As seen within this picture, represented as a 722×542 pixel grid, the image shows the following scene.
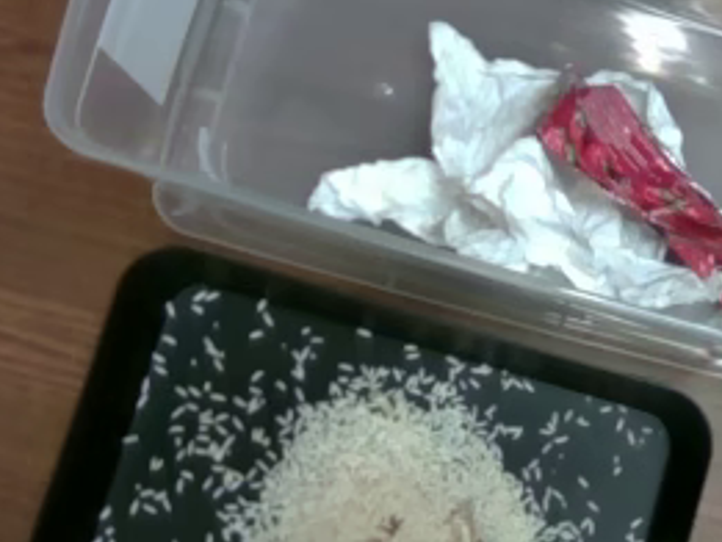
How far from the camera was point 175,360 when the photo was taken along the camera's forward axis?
0.448 m

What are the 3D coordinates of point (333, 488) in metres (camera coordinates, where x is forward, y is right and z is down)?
(0.426, -0.012, 0.102)

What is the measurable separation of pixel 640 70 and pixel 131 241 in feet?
0.862

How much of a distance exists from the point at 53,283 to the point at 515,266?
0.224m

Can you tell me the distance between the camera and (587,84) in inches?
15.85

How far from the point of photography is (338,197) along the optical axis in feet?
1.387

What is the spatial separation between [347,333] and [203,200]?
0.088m

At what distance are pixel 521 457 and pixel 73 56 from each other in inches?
9.76

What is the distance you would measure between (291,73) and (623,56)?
0.164 meters

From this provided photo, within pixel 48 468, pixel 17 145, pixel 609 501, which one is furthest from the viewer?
pixel 17 145

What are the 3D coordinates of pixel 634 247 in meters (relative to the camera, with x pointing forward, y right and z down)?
(0.396, 0.123, -0.011)

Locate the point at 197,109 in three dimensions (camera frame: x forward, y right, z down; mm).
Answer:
(464, -74, -75)

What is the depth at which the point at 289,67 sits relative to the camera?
468mm

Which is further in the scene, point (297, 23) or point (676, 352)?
point (297, 23)

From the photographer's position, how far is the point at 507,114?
1.329 ft

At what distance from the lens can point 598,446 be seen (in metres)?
0.415

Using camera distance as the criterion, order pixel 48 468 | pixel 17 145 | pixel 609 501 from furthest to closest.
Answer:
pixel 17 145
pixel 48 468
pixel 609 501

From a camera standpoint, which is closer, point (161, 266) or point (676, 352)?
point (676, 352)

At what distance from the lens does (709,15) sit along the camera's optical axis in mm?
442

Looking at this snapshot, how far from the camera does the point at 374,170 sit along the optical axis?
418 mm

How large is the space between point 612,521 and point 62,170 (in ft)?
1.026

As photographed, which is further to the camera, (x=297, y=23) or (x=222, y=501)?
(x=297, y=23)

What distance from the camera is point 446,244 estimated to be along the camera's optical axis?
1.291ft
